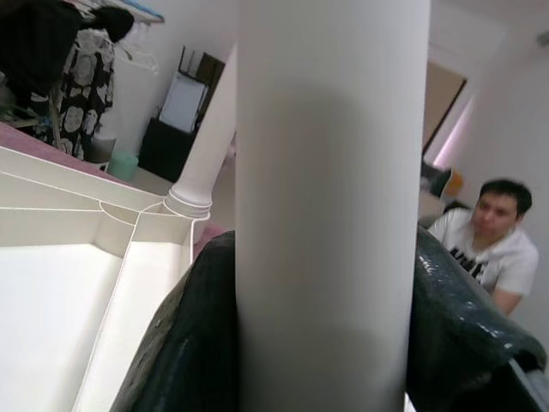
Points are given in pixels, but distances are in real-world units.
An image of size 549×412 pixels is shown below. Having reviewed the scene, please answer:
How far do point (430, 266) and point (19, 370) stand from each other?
249mm

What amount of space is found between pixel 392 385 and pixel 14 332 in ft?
0.858

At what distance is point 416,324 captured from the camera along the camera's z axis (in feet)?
0.197

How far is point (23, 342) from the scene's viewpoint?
22.5 centimetres

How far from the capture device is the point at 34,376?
20.9cm

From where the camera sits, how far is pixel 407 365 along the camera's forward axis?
62 mm

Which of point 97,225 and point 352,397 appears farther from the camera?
point 97,225

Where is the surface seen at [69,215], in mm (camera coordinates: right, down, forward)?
(-195, 13, 332)

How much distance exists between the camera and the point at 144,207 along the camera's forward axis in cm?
41.6

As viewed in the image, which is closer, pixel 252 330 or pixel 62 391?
pixel 252 330

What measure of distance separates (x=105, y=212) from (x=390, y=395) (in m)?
0.353

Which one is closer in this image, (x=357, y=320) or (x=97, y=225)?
(x=357, y=320)

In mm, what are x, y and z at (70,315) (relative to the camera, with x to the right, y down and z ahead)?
(-153, 86, 261)

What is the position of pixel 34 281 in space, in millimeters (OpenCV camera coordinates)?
(-192, 64, 278)

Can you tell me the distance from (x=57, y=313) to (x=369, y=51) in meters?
0.289

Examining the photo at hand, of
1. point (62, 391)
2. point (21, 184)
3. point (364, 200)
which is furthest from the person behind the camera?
point (21, 184)

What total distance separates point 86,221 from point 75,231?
1.4cm

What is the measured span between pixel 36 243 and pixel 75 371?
14.6cm

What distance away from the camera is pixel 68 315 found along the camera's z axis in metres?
0.260

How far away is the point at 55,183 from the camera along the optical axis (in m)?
0.382

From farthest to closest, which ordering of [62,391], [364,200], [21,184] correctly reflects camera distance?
[21,184] → [62,391] → [364,200]

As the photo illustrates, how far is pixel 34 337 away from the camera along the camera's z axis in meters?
0.232

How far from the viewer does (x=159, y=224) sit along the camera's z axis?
15.30 inches
